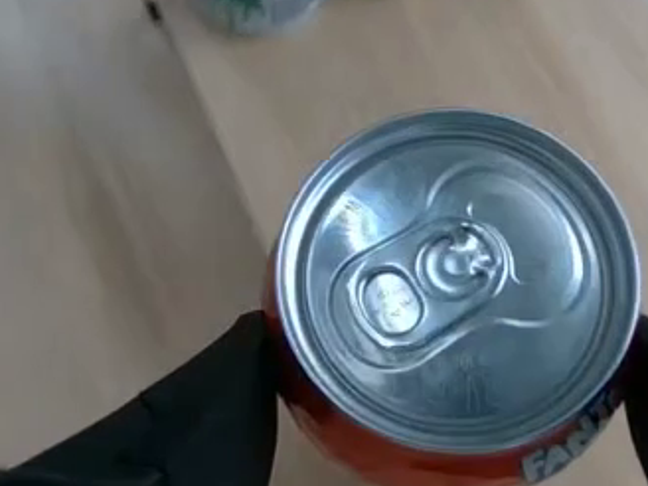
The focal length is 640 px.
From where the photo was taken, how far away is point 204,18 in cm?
24.6

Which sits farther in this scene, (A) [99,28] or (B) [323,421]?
(A) [99,28]

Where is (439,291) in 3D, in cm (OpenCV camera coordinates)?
(1.7, 0.7, 9.3)

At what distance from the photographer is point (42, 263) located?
0.880ft

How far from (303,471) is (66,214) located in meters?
0.14

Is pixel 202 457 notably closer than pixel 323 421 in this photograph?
Yes

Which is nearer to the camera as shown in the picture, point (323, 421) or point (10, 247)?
point (323, 421)

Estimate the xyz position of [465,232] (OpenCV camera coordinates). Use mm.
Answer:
(22, -2, 96)

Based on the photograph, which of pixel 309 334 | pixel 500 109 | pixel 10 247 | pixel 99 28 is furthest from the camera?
pixel 99 28

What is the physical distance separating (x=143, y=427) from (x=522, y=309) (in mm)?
53

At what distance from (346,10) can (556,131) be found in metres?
0.10

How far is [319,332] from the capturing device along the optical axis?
0.302ft

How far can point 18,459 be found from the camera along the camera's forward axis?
0.24 metres

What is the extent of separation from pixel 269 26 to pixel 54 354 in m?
0.15

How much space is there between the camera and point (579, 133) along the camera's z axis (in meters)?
0.24

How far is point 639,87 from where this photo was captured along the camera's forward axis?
0.817 feet

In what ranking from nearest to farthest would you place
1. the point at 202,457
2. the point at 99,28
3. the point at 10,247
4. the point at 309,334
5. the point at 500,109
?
the point at 202,457, the point at 309,334, the point at 500,109, the point at 10,247, the point at 99,28

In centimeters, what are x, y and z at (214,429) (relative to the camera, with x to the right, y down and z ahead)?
(-1.2, 2.1, 7.4)

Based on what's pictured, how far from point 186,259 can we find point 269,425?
0.18 m

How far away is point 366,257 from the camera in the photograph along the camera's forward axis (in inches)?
3.76

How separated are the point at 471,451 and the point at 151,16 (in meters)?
0.28

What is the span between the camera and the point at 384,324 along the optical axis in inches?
3.62

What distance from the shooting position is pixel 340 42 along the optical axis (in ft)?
0.83
